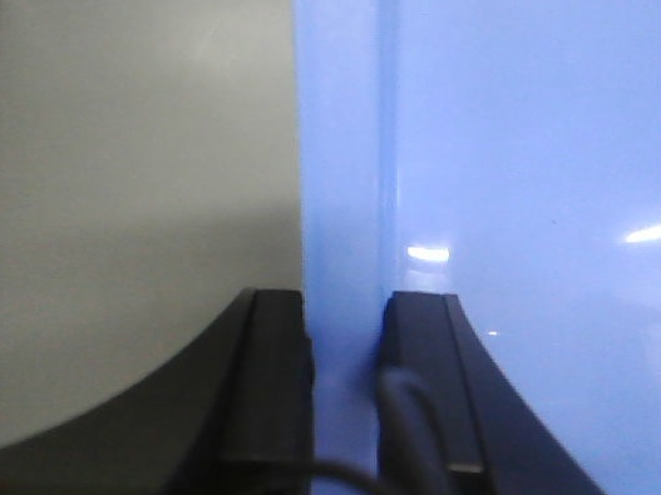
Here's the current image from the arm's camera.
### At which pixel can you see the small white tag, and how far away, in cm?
not in this picture

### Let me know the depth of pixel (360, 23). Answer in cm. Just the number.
11.9

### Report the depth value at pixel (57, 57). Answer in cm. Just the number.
119.8

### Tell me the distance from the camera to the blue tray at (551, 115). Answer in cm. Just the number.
17.9

